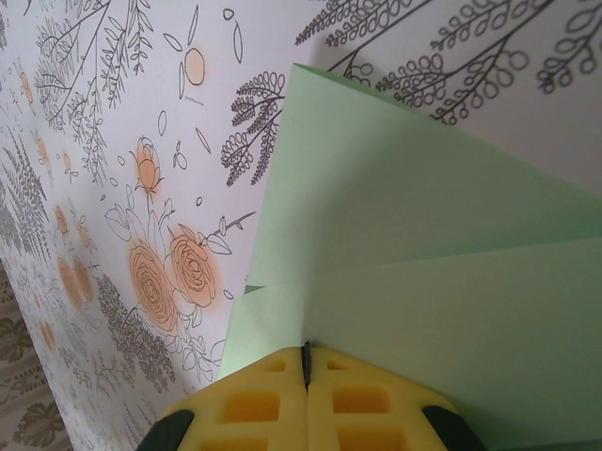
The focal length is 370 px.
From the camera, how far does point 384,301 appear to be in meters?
0.07

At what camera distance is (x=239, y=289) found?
0.11 m

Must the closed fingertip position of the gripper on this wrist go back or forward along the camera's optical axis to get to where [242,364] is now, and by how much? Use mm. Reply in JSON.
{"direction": "forward", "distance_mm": 23}

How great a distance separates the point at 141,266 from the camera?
0.16 m

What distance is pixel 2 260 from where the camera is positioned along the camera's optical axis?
0.51 metres

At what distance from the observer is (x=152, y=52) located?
10.6 cm

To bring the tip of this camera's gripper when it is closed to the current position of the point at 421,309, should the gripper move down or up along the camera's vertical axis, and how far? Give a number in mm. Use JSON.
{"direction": "up", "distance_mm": 20}

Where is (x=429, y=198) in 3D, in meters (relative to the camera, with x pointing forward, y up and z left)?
(0.060, 0.004, -0.021)

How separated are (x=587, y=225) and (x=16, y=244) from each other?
18.82 inches

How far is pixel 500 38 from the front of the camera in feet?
0.16

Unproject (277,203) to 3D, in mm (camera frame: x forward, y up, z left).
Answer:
(85, 5, 6)

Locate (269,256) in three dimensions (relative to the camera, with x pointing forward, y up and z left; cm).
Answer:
(9.2, -0.8, 0.9)

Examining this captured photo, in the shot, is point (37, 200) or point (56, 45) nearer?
point (56, 45)

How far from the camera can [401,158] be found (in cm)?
6.2

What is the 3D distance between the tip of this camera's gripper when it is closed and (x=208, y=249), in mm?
47

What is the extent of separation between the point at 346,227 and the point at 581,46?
0.147 feet

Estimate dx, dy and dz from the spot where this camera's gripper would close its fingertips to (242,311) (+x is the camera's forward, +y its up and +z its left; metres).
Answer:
(0.014, 0.010, 0.019)

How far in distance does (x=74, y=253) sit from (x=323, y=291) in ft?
0.67

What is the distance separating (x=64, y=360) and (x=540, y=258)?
439 millimetres

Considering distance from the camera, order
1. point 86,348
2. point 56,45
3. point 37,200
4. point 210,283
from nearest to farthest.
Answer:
point 210,283 → point 56,45 → point 37,200 → point 86,348

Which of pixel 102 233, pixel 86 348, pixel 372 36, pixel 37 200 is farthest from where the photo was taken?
pixel 86 348

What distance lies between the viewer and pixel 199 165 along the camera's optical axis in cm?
10.5

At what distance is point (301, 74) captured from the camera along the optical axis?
71 mm

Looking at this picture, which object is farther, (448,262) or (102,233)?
(102,233)

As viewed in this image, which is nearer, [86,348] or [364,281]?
[364,281]

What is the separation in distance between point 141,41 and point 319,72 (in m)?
0.07
